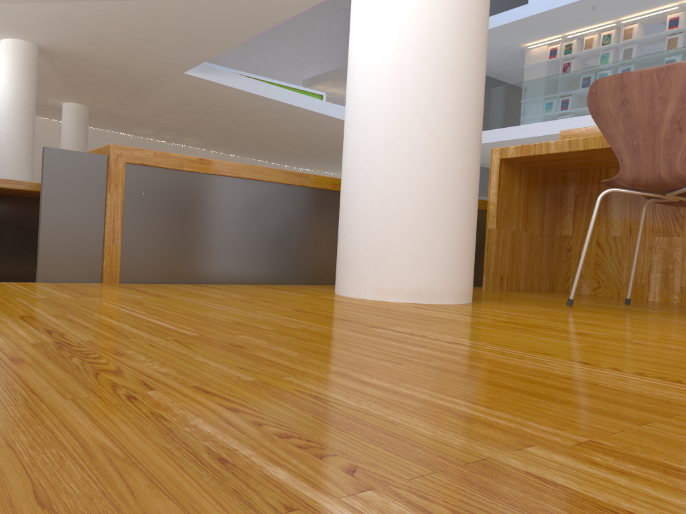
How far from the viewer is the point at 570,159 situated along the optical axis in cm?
239

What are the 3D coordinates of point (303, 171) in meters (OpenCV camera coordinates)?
(-1.00, -2.19, 15.23)

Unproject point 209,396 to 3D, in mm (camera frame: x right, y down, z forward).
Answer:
(-120, 126, 534)

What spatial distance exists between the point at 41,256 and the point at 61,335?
0.97 metres

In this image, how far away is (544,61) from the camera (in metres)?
10.9

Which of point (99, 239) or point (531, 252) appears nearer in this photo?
point (99, 239)

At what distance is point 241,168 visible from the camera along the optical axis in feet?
6.59

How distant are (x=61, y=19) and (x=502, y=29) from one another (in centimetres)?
715

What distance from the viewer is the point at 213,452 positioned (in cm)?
39

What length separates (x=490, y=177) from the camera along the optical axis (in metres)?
2.51

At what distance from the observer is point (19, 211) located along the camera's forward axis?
12.6ft

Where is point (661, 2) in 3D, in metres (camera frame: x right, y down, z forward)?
(4.82, -3.86, 8.99)

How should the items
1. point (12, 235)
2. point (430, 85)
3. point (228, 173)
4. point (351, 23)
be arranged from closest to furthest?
point (430, 85)
point (351, 23)
point (228, 173)
point (12, 235)

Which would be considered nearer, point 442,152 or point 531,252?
point 442,152

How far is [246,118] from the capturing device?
35.1 ft

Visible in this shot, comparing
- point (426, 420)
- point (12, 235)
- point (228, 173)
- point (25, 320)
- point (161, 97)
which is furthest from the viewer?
point (161, 97)

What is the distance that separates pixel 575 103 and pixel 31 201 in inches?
315

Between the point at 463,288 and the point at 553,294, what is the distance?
96 centimetres

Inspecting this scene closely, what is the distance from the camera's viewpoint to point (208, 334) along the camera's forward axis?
2.93 feet

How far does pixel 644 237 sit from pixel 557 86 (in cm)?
781

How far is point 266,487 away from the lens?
0.34 metres

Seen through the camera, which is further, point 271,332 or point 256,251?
point 256,251

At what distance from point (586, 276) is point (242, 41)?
5934 millimetres
